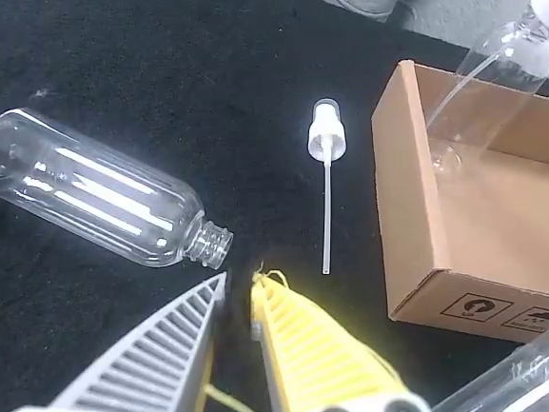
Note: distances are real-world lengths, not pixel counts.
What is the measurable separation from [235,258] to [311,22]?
0.779ft

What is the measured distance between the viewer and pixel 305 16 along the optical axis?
36.7 centimetres

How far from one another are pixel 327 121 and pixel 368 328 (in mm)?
128

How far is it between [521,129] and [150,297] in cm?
26.9

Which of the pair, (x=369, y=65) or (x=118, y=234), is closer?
(x=118, y=234)

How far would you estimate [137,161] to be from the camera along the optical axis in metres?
0.240

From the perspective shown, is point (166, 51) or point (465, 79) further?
point (166, 51)

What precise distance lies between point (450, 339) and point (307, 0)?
1.000ft

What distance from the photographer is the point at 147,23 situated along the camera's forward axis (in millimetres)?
317

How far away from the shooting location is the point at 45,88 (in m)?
0.259

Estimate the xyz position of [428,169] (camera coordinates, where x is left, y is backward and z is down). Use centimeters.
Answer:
(-7.8, -22.0, -1.8)

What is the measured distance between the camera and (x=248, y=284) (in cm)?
21.1

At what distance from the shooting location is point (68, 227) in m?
0.201

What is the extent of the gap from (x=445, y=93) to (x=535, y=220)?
10.1cm

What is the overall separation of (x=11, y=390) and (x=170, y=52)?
0.740 ft

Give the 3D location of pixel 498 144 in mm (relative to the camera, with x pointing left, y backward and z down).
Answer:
(-159, -309, -44)

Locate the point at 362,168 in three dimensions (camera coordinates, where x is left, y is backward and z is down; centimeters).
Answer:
(-5.5, -27.2, -2.3)

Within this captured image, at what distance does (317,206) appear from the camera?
24.8 centimetres

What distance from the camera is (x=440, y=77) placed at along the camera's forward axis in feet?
0.907

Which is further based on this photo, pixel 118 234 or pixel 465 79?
pixel 465 79

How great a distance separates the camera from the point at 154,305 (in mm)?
194

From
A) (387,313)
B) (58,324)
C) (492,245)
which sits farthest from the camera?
(492,245)

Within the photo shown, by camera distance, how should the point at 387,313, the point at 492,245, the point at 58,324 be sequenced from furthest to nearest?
1. the point at 492,245
2. the point at 387,313
3. the point at 58,324
